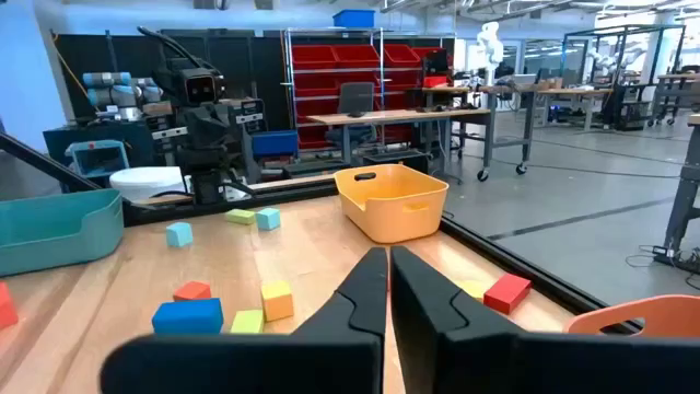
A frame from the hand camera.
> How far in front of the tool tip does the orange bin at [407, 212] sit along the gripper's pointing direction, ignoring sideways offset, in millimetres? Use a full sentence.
The orange bin at [407, 212] lies ahead of the gripper tips, along the gripper axis, by 394 millimetres.
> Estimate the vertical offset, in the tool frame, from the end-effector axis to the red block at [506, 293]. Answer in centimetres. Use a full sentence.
The up/down offset of the red block at [506, 293] from the tool axis, in the tool frame, is 17.9 centimetres down.
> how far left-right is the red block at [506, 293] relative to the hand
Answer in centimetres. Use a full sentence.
The sideways correction needed to align the end effector with the red block at [506, 293] is 15.9 centimetres to the right.
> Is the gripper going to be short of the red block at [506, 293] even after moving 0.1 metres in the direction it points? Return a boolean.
true
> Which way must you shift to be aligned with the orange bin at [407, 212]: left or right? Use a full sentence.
Relative to my fingers, the orange bin at [407, 212] is on my right.
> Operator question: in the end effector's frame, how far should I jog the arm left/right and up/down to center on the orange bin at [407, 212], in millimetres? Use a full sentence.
The in-plane displacement from the gripper axis to the orange bin at [407, 212] amounts to 72 millimetres to the right and 150 millimetres down.
